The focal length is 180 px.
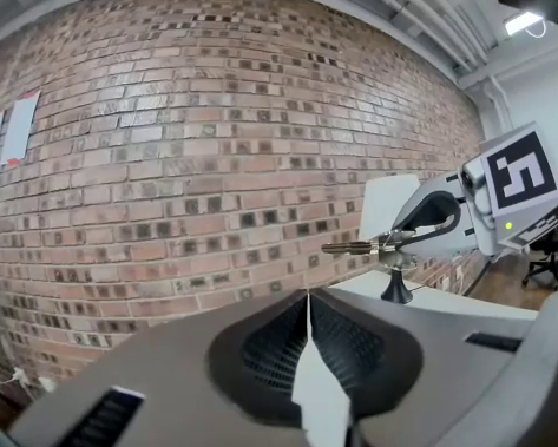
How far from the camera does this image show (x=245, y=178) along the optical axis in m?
0.551

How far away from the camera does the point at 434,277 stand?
0.881m

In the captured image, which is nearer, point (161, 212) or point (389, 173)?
point (161, 212)

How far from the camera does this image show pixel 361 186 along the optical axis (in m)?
0.680

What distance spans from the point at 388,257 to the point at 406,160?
33.83 inches

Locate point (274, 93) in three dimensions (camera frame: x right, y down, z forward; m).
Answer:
(-0.027, -0.477, 0.555)

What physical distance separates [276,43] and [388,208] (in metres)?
0.806

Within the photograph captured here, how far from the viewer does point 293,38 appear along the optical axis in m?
0.554

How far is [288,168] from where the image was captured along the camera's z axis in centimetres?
58.8

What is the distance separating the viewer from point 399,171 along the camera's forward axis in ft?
2.450

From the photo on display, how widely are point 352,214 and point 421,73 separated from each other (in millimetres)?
1429

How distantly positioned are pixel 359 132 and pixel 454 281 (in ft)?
4.462

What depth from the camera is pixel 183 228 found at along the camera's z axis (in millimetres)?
505

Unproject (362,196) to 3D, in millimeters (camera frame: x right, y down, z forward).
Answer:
(348, -109, 684)

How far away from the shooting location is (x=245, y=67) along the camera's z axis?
0.517 meters

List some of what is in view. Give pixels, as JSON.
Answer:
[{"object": "clip", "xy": [352, 247]}]

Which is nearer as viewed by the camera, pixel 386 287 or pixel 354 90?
pixel 386 287

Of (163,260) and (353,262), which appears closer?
(163,260)
